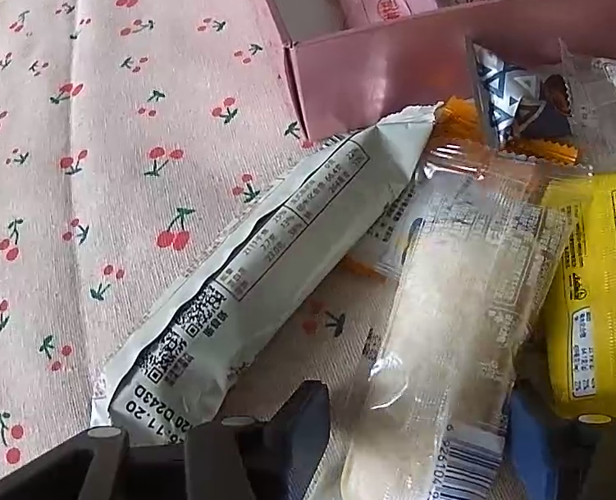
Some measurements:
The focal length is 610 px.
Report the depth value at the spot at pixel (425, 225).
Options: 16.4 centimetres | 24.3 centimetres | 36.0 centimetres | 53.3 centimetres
16.4 centimetres
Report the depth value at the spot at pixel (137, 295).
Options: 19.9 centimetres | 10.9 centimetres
19.9 centimetres
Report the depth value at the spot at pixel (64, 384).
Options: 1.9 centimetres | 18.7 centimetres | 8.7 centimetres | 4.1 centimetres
18.7 centimetres
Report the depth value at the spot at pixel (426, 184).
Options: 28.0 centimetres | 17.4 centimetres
17.4 centimetres
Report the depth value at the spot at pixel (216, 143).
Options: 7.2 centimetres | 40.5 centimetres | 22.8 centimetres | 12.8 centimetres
22.8 centimetres
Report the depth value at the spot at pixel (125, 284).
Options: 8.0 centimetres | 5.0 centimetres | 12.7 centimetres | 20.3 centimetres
20.3 centimetres
